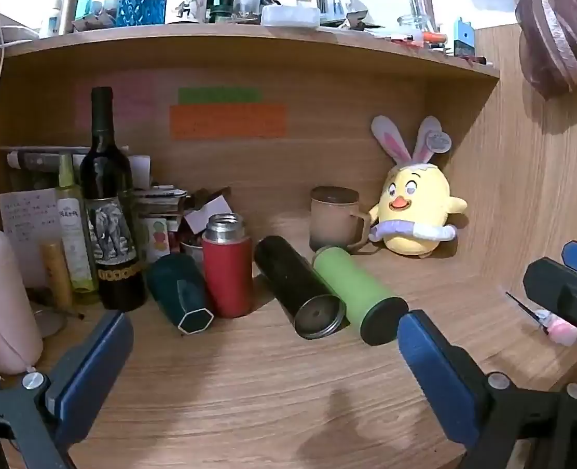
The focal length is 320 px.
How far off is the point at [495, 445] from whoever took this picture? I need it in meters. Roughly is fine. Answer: approximately 0.05 meters
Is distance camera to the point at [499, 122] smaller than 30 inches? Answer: yes
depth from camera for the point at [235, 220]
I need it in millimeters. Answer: approximately 380 millimeters
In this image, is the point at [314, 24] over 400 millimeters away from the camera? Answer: no
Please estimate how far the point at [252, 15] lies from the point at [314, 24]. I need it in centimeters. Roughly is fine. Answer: approximately 9 centimeters
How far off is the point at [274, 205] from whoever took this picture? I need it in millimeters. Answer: approximately 610 millimeters
